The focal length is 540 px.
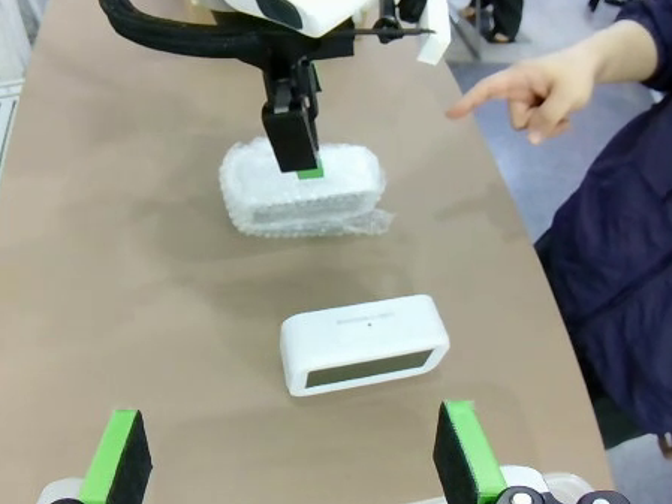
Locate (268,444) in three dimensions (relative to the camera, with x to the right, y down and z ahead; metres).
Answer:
(-0.055, 0.164, 0.440)

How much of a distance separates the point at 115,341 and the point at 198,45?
0.293 meters

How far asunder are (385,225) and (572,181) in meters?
1.638

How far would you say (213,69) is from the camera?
0.687m

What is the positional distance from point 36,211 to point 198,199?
0.184 metres

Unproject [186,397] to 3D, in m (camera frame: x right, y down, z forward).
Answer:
(-0.130, 0.127, 0.453)

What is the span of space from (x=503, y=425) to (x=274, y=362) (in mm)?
222

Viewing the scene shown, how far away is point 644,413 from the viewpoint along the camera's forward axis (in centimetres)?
58.0

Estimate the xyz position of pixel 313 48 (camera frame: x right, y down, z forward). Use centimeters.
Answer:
(-1.3, -13.1, 33.4)

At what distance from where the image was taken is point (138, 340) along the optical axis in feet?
1.555

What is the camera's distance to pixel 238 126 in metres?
0.635

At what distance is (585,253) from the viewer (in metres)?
0.626

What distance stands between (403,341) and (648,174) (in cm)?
35.3

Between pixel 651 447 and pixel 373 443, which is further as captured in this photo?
pixel 651 447

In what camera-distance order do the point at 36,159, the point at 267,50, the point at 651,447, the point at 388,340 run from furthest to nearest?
1. the point at 651,447
2. the point at 36,159
3. the point at 388,340
4. the point at 267,50

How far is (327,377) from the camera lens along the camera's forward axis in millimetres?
440

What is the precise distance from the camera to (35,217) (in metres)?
0.531

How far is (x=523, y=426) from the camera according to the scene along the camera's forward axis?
47.8cm

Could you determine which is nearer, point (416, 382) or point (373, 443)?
point (373, 443)

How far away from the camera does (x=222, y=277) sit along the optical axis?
52.2cm

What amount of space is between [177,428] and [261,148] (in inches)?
10.60

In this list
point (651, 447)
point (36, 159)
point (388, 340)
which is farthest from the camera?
point (651, 447)
